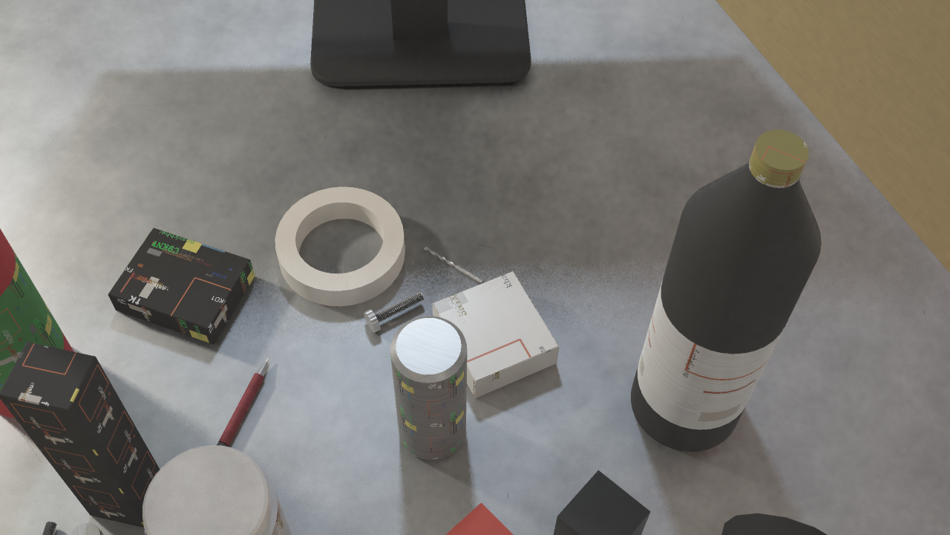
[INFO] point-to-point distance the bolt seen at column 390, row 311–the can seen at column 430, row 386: 177 mm
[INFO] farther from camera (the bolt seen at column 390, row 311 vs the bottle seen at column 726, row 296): The bolt
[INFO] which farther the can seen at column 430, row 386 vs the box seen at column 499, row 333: The box
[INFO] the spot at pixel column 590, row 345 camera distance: 888 mm
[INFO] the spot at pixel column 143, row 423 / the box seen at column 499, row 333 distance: 291 mm
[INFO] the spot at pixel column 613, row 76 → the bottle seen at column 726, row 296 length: 457 mm
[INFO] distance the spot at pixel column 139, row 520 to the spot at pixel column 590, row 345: 379 mm
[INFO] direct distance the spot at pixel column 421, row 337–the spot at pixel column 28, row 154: 487 mm
